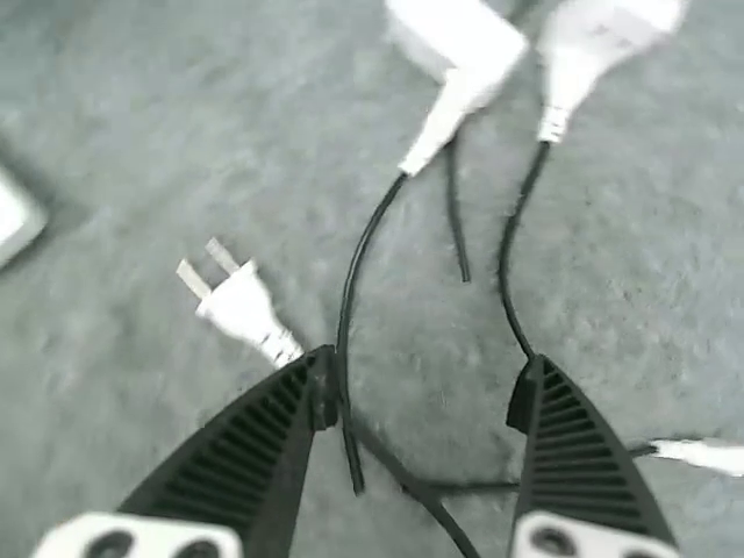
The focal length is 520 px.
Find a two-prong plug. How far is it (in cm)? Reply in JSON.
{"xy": [238, 306], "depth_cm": 19.0}
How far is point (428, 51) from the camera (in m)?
0.20
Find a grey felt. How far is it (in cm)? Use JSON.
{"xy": [140, 140], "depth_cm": 18.5}
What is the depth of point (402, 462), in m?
0.21
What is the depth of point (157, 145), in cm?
18.6
